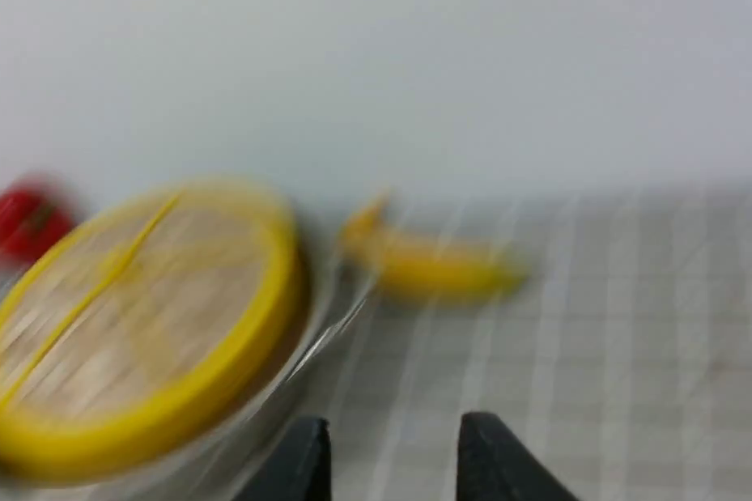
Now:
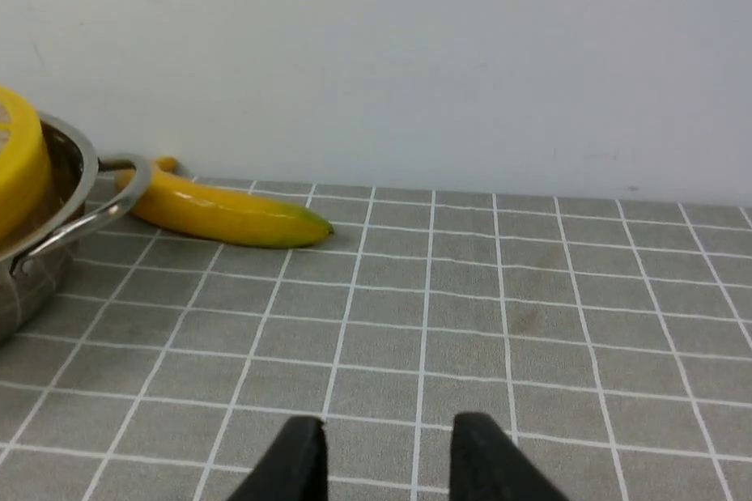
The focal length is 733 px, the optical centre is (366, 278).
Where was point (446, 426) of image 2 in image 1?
[649, 484]
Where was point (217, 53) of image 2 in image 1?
[399, 129]
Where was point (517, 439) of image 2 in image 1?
[715, 494]
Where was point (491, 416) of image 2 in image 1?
[689, 471]
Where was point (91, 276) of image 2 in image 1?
[328, 349]
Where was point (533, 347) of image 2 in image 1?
[725, 393]
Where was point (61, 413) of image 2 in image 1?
hidden
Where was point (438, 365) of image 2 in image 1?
[635, 420]
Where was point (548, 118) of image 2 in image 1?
[722, 139]
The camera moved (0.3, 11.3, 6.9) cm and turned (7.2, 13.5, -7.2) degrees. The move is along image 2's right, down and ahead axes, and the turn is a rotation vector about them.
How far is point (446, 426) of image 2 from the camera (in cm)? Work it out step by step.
In image 1: (649, 484)
Lens distortion: small
Without the rotation = (649, 484) rotated by (-7.2, -13.5, 7.2) degrees = (440, 596)
Parallax in y = 596 − 426 = 170 px
Pixels from centre = 596 − 278 = 318 px
Depth = (focal length × move down − pixels from centre × move ahead) / parallax = (733 × 11.3 − 318 × 6.9) / 170 = (8282.9 − 2194.2) / 170 = 6088.7 / 170 = 35.8 cm
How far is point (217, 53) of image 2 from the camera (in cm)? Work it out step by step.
In image 1: (399, 129)
Lens distortion: small
Without the rotation = (399, 129) rotated by (-7.2, -13.5, 7.2) degrees = (239, 216)
Parallax in y = 216 − 53 = 163 px
Pixels from centre = 216 − 278 = -62 px
Depth = (focal length × move down − pixels from centre × move ahead) / parallax = (733 × 11.3 − (-62) × 6.9) / 163 = (8282.9 − (-427.8)) / 163 = 8710.7 / 163 = 53.4 cm
